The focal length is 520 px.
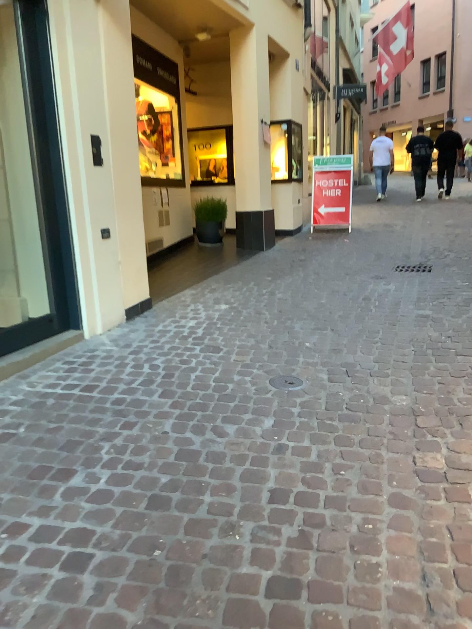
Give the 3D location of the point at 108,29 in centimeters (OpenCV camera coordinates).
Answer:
(-92, -201, 376)

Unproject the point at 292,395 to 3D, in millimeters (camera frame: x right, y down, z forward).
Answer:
(304, 465, 2748)

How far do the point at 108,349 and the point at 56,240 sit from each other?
833 mm

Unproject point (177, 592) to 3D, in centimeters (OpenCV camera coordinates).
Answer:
(-17, 82, 150)

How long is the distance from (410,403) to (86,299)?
2.27m

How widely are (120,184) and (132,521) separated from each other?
282 cm

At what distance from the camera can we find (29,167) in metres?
3.58

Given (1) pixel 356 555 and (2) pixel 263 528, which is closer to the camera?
(1) pixel 356 555

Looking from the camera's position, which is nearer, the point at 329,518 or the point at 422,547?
the point at 422,547

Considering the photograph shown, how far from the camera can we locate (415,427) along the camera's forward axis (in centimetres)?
237

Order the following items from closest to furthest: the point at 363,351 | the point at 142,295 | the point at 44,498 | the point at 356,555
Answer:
the point at 356,555 → the point at 44,498 → the point at 363,351 → the point at 142,295

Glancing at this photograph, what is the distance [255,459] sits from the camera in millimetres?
2166

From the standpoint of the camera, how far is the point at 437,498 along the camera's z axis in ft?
6.14

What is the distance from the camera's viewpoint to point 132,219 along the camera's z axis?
4191 millimetres

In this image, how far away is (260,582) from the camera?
153 cm

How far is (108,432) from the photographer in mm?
2420

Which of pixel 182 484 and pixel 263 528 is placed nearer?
pixel 263 528

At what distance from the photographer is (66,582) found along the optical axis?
154 centimetres

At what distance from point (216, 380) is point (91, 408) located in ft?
2.31

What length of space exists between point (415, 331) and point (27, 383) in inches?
101

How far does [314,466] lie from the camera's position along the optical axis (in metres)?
2.10

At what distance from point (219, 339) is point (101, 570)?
7.16ft

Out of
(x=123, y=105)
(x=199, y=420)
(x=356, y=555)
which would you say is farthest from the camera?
(x=123, y=105)
